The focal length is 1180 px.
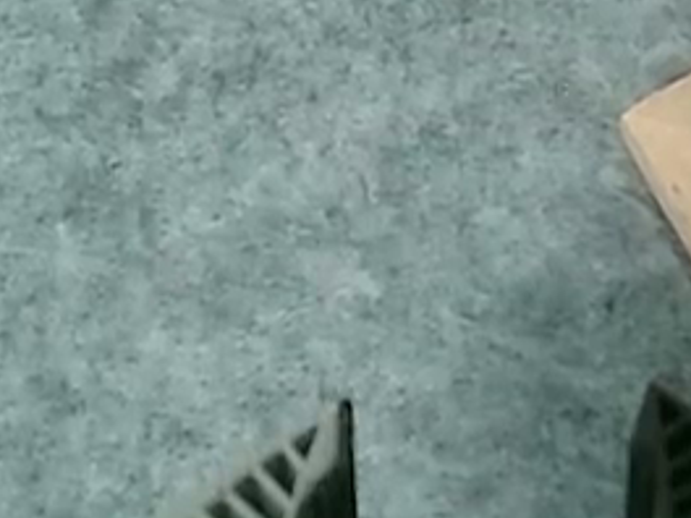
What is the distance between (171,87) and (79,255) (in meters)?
0.032

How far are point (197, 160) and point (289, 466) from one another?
0.303ft

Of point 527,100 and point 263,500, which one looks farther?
point 527,100

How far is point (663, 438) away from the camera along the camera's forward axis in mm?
115

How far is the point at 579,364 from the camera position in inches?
7.02

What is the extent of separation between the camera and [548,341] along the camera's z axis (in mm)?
180

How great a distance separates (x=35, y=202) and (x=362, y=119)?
0.056 m

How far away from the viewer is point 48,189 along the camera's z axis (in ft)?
0.671

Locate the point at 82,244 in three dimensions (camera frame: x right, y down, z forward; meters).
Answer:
(-0.043, -0.002, 0.201)

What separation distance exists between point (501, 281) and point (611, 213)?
0.067 feet

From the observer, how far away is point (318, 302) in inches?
7.48

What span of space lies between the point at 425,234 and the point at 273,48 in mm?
43

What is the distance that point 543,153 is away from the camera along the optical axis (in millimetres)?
188

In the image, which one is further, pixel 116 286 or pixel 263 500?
pixel 116 286

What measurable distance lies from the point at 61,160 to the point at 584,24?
9.0 cm

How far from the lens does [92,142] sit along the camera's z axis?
20.5cm

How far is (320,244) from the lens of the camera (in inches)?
7.57

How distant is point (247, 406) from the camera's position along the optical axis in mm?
188

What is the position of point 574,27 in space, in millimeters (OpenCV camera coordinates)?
(38, -38, 193)

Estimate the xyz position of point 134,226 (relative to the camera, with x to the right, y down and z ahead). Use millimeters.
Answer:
(-34, -5, 200)
